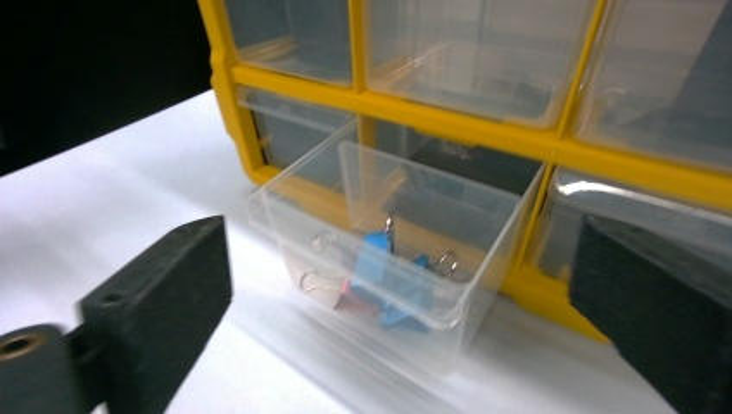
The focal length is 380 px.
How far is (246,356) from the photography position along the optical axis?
23.3 centimetres

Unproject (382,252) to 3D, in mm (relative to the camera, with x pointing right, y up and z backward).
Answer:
(7, -19, -154)

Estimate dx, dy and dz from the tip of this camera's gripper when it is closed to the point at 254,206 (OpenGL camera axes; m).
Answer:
(-0.065, 0.007, -0.078)

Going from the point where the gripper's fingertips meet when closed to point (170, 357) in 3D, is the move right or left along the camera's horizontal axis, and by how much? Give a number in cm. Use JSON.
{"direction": "left", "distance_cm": 4.4}

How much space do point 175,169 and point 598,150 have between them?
0.393 m

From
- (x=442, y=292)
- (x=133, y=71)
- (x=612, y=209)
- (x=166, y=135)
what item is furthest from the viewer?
(x=133, y=71)

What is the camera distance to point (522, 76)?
181 mm

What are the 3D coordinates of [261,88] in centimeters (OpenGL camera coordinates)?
(-7.9, 9.0, -28.7)

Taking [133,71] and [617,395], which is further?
[133,71]

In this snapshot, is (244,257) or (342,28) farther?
(244,257)

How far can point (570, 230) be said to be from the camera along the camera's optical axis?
20.9 centimetres

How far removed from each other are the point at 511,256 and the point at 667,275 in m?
0.162

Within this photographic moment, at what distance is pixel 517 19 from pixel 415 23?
0.053 meters

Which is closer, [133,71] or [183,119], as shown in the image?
[183,119]

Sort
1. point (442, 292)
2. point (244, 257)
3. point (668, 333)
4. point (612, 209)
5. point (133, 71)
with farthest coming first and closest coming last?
point (133, 71) → point (244, 257) → point (612, 209) → point (442, 292) → point (668, 333)

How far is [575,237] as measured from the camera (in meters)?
0.210

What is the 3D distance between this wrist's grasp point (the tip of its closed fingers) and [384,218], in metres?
0.145

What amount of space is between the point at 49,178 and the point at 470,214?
0.452 m

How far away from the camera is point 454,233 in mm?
232

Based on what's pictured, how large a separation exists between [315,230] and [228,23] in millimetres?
199

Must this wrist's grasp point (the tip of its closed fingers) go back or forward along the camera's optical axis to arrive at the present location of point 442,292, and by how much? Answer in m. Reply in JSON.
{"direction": "forward", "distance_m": 0.027}

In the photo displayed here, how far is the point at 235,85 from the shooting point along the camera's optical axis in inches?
11.87

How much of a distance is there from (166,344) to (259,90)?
10.20 inches

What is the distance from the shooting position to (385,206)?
24.6cm

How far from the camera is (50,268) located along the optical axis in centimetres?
30.3

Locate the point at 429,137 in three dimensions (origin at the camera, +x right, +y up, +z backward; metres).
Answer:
(0.039, 0.043, -0.231)

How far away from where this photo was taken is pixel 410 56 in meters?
0.209
